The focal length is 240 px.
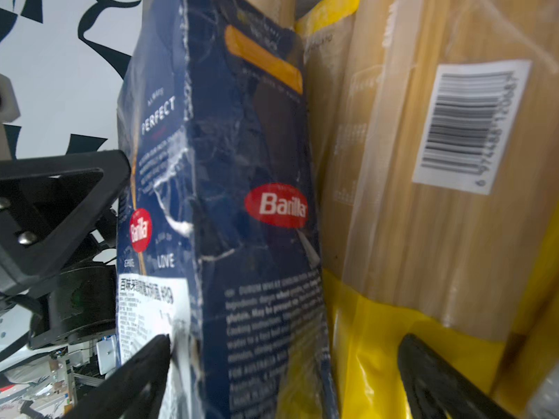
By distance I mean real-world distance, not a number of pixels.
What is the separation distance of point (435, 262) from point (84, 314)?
0.361 metres

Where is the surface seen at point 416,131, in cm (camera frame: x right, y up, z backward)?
(5.0, 2.7, -8.5)

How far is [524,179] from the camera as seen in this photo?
71 mm

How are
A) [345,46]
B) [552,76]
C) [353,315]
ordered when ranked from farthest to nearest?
[345,46] > [353,315] > [552,76]

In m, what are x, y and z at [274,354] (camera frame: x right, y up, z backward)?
(-0.002, -0.051, -0.088)

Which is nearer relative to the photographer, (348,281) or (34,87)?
(348,281)

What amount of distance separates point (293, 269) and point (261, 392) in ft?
0.137

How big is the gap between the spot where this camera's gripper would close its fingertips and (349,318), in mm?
33

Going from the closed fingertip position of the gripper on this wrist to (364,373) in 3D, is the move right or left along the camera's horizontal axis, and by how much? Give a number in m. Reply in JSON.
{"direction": "right", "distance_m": 0.036}

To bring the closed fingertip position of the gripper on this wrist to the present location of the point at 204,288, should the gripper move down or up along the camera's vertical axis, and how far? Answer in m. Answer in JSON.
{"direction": "up", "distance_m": 0.027}

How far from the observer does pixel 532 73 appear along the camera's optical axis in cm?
6.6

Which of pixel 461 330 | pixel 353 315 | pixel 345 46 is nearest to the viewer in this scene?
pixel 461 330

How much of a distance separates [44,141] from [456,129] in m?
0.636

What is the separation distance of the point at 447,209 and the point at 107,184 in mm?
177

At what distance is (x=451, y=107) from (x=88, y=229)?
19.2 centimetres

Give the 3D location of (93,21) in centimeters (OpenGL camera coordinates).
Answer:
(-33.5, 31.9, -43.8)

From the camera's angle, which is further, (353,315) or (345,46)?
(345,46)

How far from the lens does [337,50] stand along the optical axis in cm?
12.9

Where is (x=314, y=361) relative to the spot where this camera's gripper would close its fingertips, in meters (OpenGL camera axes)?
(0.014, -0.012, -0.009)

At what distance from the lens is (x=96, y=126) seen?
49.9 cm

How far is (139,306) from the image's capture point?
12.2 cm

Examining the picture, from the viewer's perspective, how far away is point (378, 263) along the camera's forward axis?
3.73 inches

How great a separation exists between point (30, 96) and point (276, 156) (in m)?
0.565

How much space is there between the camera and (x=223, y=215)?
84 millimetres

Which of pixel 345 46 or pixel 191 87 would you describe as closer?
pixel 191 87

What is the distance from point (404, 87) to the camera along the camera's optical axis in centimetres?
8.9

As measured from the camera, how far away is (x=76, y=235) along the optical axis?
0.465 feet
